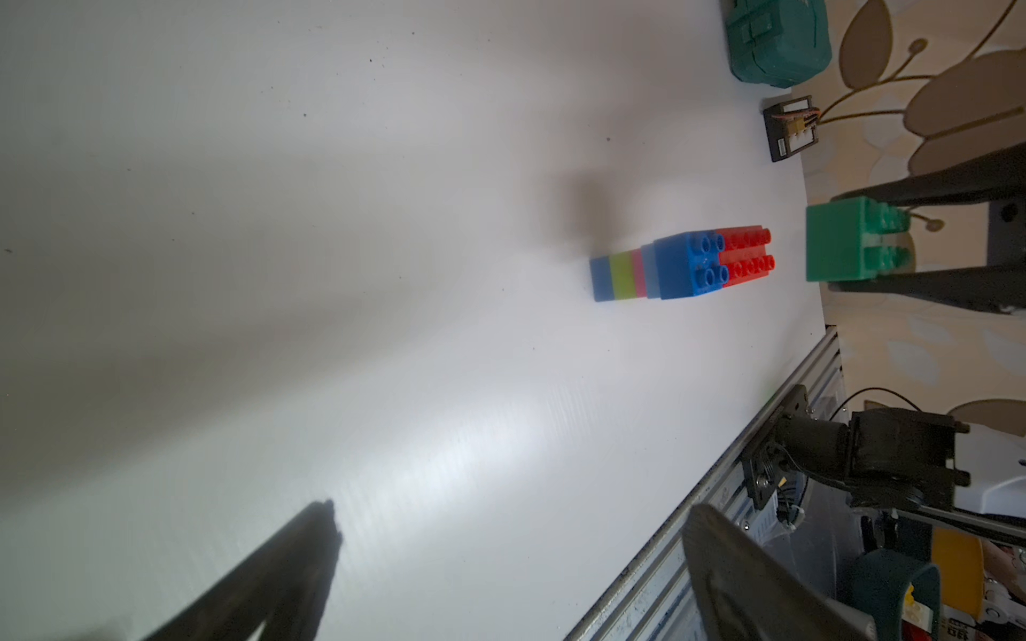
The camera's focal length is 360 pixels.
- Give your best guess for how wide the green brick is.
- around 0.043 m
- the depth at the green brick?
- around 0.158 m
